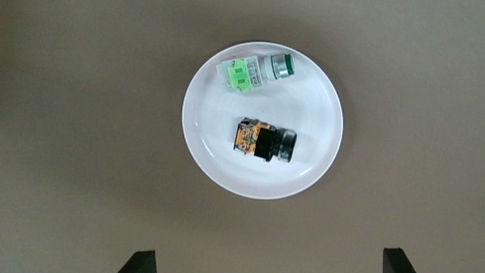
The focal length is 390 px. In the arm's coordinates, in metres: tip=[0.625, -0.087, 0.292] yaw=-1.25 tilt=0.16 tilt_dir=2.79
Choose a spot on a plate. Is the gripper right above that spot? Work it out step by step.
Plate: at (300, 102)
Where the gripper would land: (307, 109)
Offset right in the picture ≈ -0.009 m
Offset up in the picture ≈ 0.008 m
Picture right, in the arm's axes = (cos(yaw), sin(yaw)) = (cos(-1.25), sin(-1.25)) = (0.315, -0.949)
Picture up, in the arm's axes = (-sin(yaw), cos(yaw)) = (0.949, 0.315)
Move = offset right × picture right + offset up × picture up = -0.009 × (0.315, -0.949) + 0.008 × (0.949, 0.315) = (0.005, 0.011) m
Target = tip + move = (0.625, -0.087) + (0.005, 0.011) = (0.630, -0.076) m
Length of the move = √(0.005² + 0.011²) = 0.012 m
Lined up (within 0.02 m)? 0.012 < 0.02, so yes
